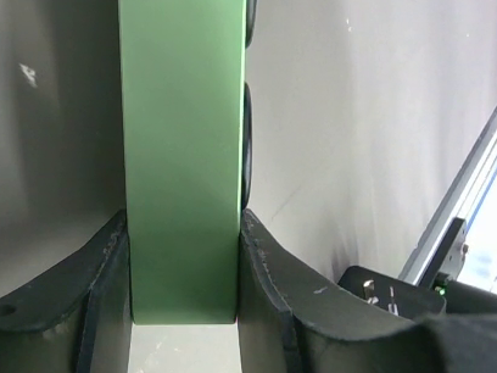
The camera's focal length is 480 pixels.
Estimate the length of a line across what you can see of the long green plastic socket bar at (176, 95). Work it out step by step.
Actual size ≈ 2.7 cm
Edge pixels: (123, 95), (241, 95)
Size in pixels = 241 − 123 = 118 px
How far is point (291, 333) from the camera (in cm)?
6.6
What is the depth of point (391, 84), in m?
0.30
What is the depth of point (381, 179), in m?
0.33
